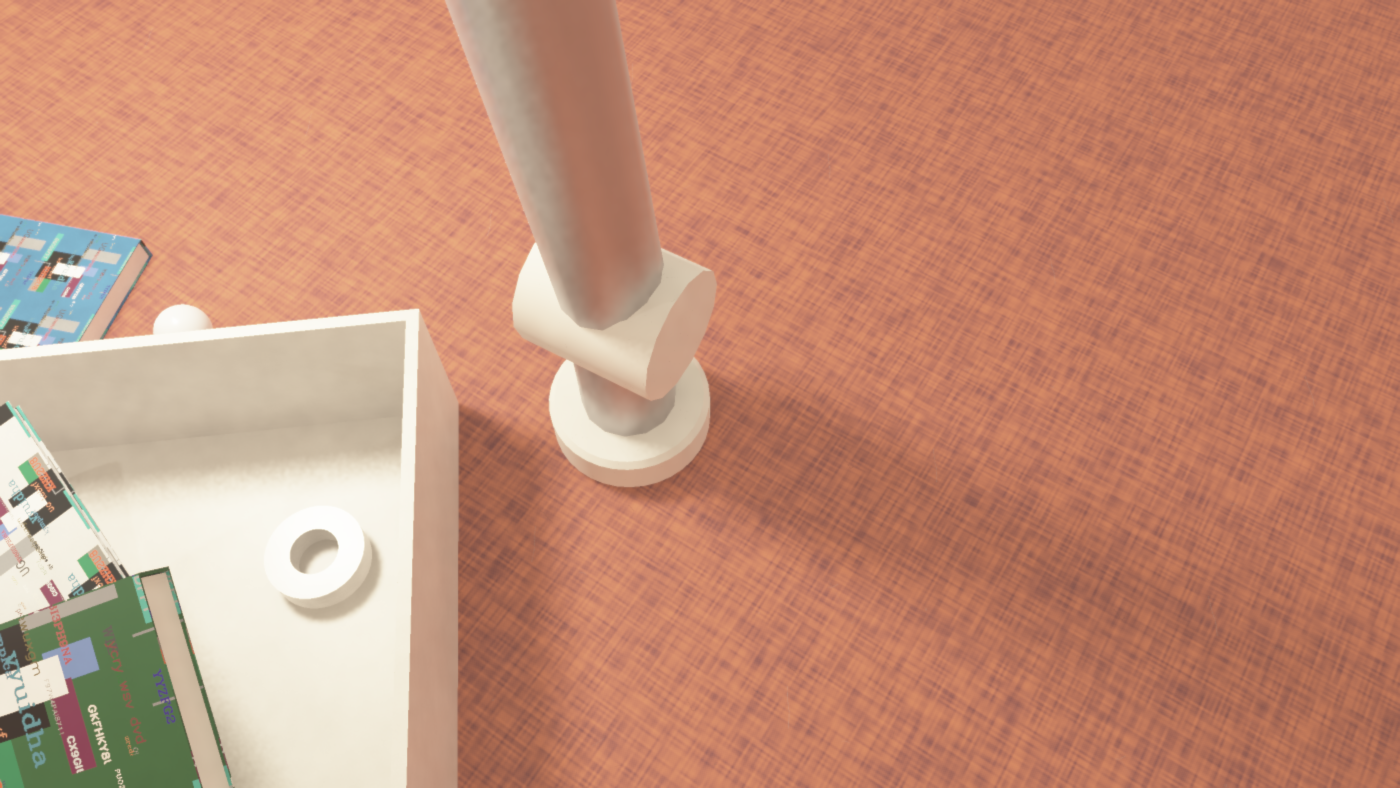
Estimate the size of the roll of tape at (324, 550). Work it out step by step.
Real size ≈ 6.4 cm
Opposite edges: (281, 593), (355, 520)
Apparent size = √((355 - 281)² + (593 - 520)²) = 104 px
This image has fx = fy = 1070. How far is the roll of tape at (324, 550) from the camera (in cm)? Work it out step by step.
Depth = focal length · real size / apparent size = 1070 · 6.4 / 104 = 65.8 cm
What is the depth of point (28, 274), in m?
0.815
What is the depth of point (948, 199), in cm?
86.6
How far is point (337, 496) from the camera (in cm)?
73.7
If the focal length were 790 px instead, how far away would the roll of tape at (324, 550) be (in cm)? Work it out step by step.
Depth = focal length · real size / apparent size = 790 · 6.4 / 104 = 48.6 cm
